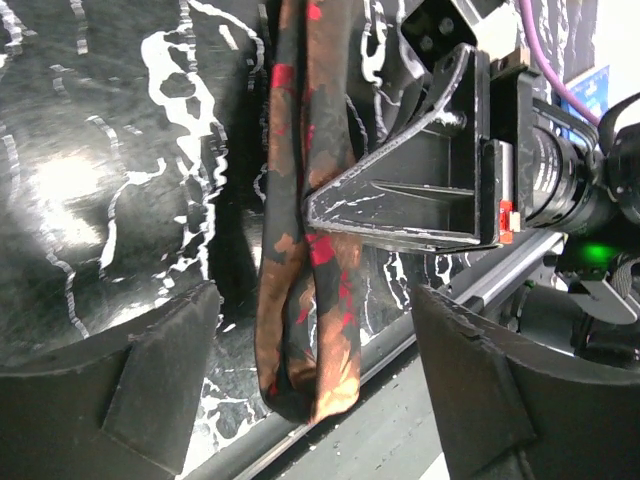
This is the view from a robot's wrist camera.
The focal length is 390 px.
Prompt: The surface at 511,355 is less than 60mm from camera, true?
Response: Nope.

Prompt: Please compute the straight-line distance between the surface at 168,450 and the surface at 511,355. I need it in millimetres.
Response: 90mm.

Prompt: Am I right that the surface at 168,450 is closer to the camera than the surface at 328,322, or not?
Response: Yep.

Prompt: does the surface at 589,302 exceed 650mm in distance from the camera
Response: Nope.

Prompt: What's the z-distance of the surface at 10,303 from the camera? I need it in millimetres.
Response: 140mm.

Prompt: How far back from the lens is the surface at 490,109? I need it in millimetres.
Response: 199mm.

